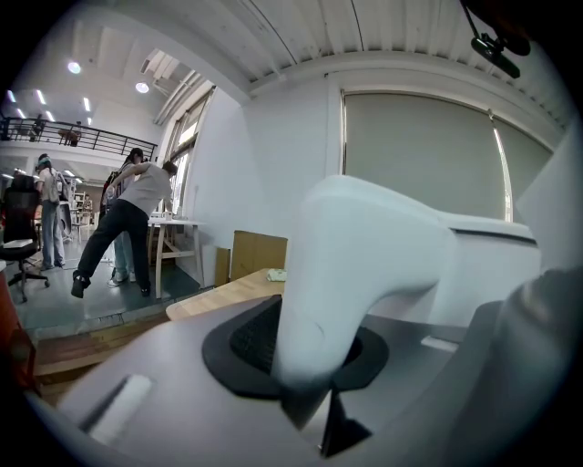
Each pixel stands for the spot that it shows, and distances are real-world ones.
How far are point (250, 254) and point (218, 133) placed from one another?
1872 mm

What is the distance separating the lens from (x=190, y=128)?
284.0 centimetres

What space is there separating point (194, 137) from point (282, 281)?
3.739m

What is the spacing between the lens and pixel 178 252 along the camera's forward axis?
3.818 feet

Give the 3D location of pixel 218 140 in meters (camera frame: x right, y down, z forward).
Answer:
(-1.051, -1.319, 1.638)

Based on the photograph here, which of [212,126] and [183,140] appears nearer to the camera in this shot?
[212,126]

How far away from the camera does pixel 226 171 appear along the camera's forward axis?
4.980 ft

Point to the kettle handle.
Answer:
(365, 264)

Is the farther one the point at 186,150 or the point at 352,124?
the point at 186,150

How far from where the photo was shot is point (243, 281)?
812 mm

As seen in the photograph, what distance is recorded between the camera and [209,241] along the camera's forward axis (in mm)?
1646

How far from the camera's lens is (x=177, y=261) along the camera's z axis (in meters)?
1.828

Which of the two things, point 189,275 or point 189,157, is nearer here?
point 189,275

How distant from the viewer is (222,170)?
5.091 feet

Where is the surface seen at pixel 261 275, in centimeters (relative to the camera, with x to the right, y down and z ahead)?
(-20.6, 31.3, 94.0)

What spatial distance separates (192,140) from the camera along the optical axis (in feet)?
8.177

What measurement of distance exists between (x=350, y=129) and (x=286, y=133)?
1.972 ft

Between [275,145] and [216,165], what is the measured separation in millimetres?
956
